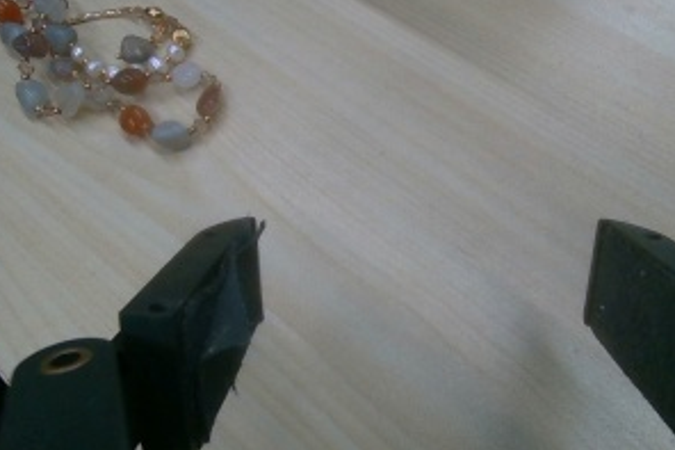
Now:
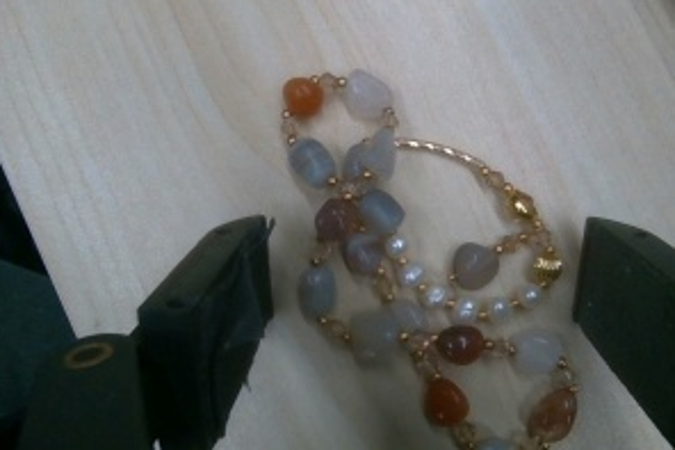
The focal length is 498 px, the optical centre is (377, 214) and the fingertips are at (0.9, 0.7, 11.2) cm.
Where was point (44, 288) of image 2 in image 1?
out of view
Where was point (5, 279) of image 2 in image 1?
out of view
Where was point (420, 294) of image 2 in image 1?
[103, 76]
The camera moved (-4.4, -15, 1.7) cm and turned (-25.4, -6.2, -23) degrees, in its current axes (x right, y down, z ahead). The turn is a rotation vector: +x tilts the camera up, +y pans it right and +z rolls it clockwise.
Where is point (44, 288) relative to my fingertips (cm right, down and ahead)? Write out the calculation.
In image 1: out of view, so can't triangulate
Depth by eye ≈ 17.6 cm
Right of the camera ≈ -11.9 cm
Down from the camera ≈ 2.7 cm
Offset = (right, down, depth) - fingertips = (-11.9, 2.7, 17.6) - (0.9, 0.7, 11.2) = (-12.8, 2.0, 6.4) cm
Between the fingers? no
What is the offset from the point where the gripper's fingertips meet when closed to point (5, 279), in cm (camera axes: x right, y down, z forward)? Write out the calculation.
In image 1: out of view, so can't triangulate
Depth by eye ≈ 17.8 cm
Right of the camera ≈ -13.5 cm
Down from the camera ≈ 2.4 cm
Offset = (right, down, depth) - fingertips = (-13.5, 2.4, 17.8) - (0.9, 0.7, 11.2) = (-14.4, 1.7, 6.6) cm
Between the fingers? no
